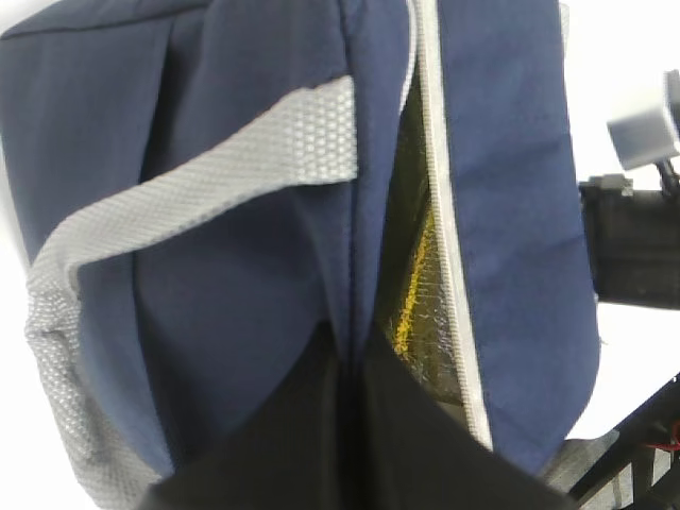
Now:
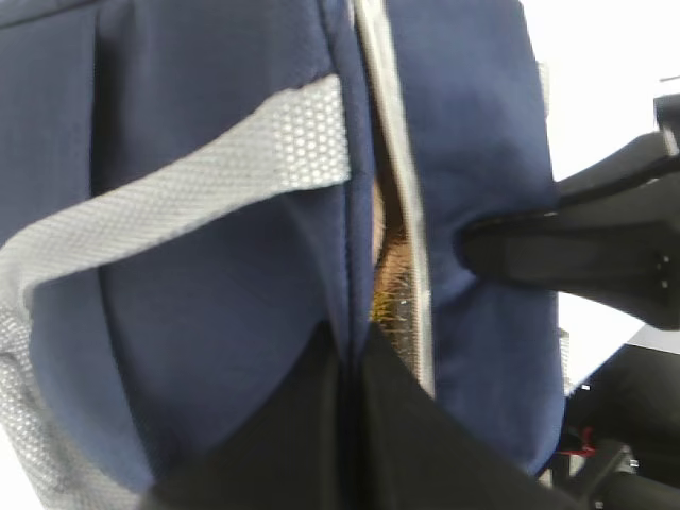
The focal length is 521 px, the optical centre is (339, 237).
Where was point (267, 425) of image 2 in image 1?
on the gripper
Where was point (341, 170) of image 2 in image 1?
moved
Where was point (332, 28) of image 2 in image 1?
moved
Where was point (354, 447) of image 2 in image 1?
on the gripper
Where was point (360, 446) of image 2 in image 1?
on the gripper
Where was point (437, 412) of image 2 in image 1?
on the gripper
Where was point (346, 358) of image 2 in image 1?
on the gripper
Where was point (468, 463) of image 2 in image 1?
on the gripper
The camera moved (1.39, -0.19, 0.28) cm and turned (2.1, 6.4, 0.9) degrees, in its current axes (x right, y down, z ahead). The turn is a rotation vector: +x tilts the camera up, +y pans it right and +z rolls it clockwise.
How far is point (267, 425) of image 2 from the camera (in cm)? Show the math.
Match in image 1: it moves with the camera, so can't triangulate
Estimated depth ≈ 7.5 cm
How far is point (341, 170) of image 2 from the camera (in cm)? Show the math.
Match in image 1: it moved, so can't triangulate
Estimated depth ≈ 10.1 cm
